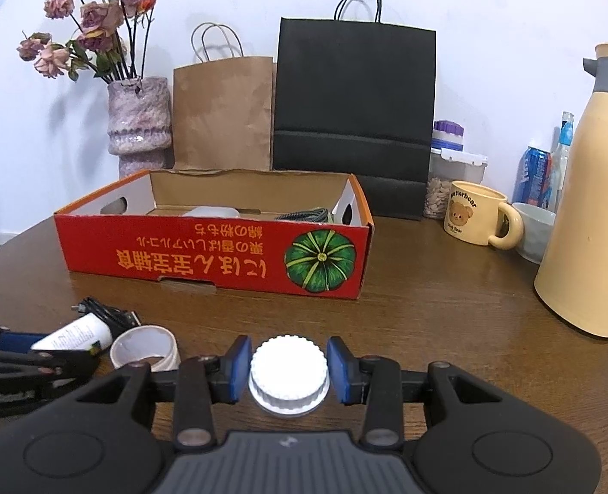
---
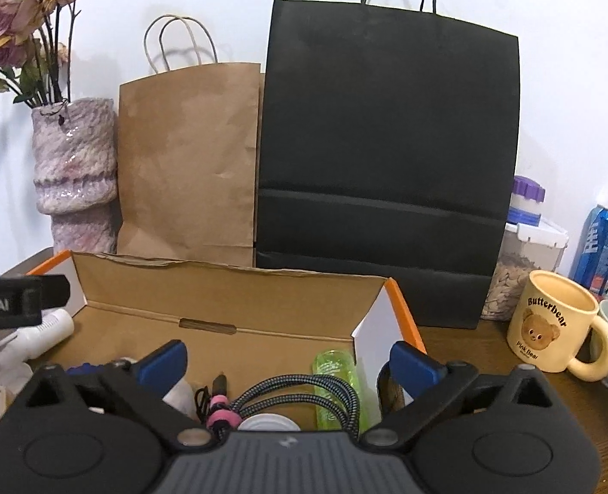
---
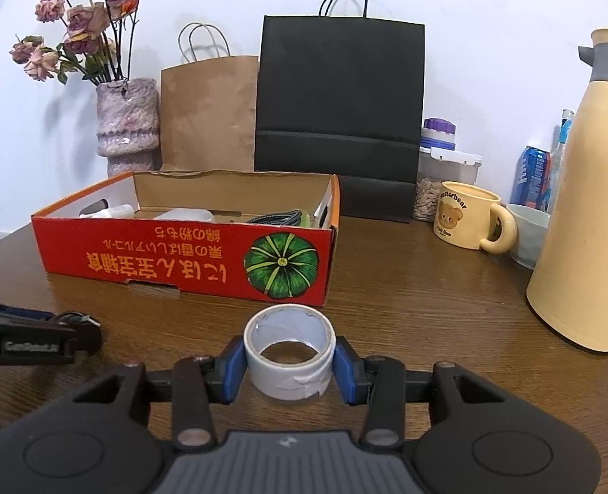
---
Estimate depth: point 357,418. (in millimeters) 162
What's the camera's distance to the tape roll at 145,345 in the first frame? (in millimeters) 189
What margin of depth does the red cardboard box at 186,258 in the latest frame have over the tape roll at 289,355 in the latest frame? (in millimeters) 54
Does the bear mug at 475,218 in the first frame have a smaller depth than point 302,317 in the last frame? No
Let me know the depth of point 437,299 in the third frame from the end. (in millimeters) 289
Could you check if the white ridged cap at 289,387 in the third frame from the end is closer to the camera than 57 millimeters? No
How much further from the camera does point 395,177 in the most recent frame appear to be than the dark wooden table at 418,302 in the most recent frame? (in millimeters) 188
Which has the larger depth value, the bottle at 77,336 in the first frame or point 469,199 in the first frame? point 469,199 in the first frame
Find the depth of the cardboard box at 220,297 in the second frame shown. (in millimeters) 282
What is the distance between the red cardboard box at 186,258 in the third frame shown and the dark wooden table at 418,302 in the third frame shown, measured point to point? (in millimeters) 212
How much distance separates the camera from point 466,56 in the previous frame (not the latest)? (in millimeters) 234
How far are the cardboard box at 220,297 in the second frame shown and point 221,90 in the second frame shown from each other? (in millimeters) 227
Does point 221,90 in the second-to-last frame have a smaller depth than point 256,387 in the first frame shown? No
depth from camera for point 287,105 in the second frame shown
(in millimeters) 275
